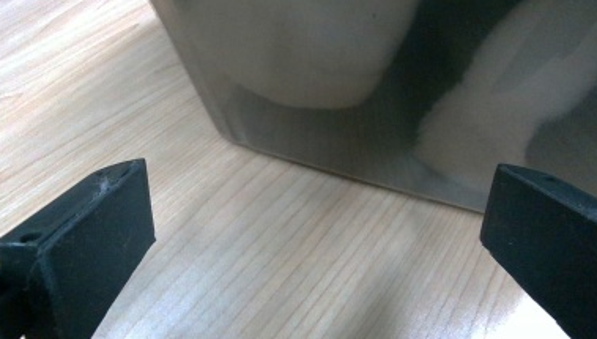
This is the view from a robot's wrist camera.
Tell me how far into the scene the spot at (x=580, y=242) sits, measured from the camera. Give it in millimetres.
69
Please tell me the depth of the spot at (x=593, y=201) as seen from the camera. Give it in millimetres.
72
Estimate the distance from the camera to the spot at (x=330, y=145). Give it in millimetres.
145
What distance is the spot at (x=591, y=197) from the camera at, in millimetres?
73
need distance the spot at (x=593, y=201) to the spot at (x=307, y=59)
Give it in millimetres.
74
